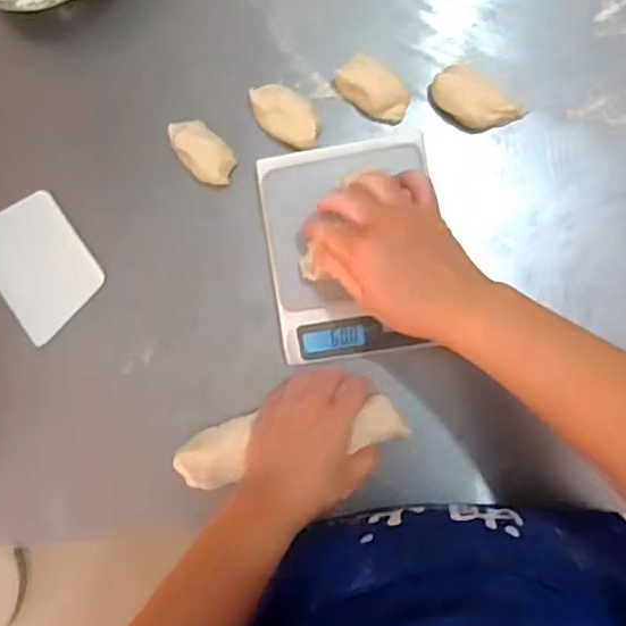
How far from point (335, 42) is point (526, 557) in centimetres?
45.3

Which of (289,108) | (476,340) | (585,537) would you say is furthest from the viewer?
(289,108)

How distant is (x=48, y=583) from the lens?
1.447 meters

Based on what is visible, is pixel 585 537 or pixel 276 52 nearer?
pixel 585 537

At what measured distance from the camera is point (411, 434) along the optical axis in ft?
1.923

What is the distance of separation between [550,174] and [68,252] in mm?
445

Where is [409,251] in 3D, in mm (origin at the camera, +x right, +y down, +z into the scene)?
(66, -43, 444)

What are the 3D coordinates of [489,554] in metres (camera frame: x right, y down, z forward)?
(0.114, 0.158, 0.433)

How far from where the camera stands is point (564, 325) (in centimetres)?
41.0

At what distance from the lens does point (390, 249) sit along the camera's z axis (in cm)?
44.8

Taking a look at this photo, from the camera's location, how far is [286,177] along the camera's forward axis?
53.9 centimetres

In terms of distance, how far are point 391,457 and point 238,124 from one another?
0.337m

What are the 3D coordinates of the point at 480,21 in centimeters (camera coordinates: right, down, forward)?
(14.8, -26.2, 57.3)

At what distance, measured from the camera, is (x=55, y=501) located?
1.454 metres

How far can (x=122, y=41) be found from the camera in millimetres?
598

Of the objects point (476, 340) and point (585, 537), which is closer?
point (476, 340)

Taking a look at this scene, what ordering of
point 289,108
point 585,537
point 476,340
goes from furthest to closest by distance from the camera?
point 289,108
point 585,537
point 476,340

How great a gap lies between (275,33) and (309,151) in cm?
12.6

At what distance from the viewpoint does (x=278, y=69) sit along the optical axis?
1.906ft

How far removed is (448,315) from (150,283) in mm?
287

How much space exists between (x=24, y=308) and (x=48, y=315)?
2.6 centimetres

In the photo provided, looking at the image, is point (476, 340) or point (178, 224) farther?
point (178, 224)

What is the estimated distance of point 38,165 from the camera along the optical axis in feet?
2.007
